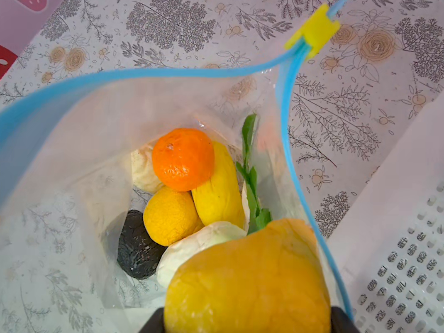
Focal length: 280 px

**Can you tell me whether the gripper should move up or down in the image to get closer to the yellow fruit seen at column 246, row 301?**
up

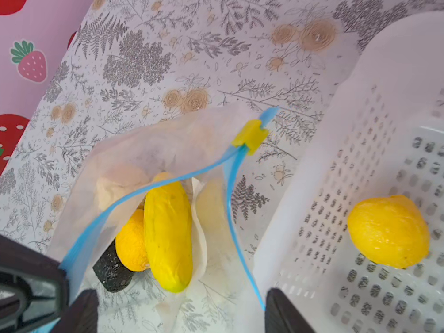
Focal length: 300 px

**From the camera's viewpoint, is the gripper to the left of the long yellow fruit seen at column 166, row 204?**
no

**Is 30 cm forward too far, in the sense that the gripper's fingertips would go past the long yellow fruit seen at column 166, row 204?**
yes

